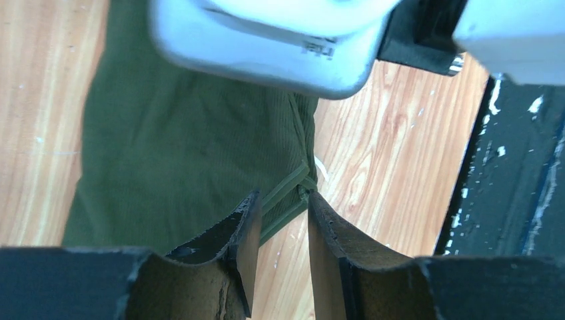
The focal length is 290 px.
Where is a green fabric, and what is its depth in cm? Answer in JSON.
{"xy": [196, 138], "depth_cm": 19.2}
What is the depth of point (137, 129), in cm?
19.0
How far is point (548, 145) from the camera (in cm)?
22.3
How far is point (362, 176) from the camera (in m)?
0.213
